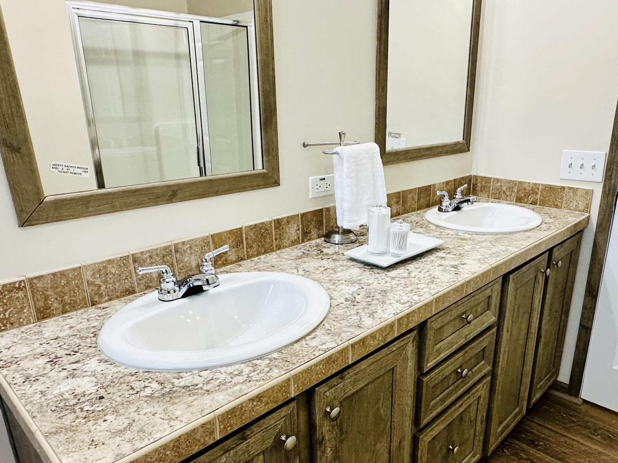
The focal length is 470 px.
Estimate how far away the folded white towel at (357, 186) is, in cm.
157.6
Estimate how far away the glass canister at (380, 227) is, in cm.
144.8
